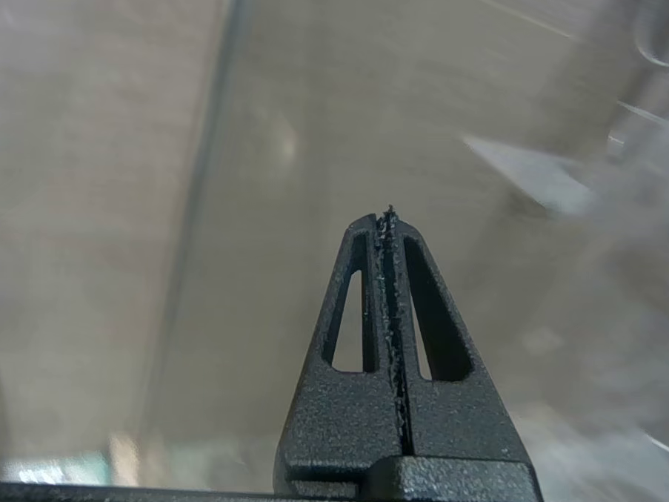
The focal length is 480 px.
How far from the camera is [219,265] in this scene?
2.012 ft

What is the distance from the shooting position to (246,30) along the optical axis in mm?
464

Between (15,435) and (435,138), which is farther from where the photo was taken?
(15,435)

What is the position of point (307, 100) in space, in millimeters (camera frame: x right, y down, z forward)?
(-27, -162, 508)

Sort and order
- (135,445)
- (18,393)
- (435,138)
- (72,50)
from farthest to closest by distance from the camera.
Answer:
1. (135,445)
2. (18,393)
3. (435,138)
4. (72,50)

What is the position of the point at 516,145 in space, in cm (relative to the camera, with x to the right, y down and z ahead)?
(23.2, -13.3, 59.5)

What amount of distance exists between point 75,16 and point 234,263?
313 millimetres

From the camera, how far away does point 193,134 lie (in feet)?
1.732

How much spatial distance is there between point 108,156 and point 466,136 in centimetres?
41.9

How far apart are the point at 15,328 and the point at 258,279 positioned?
322 mm

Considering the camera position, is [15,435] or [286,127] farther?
[15,435]

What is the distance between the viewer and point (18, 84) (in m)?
0.453

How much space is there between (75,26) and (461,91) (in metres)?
0.407

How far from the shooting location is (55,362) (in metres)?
0.657

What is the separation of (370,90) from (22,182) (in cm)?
38.9

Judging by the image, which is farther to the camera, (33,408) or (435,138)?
(33,408)

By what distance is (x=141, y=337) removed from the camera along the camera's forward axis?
673 mm

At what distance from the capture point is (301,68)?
0.485 meters

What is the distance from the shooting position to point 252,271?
621 mm

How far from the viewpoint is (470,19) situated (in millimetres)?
498

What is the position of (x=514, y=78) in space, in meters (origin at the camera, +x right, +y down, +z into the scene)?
(0.214, -0.204, 0.556)

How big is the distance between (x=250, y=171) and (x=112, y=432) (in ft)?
1.731

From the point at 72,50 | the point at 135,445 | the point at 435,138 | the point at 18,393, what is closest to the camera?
the point at 72,50
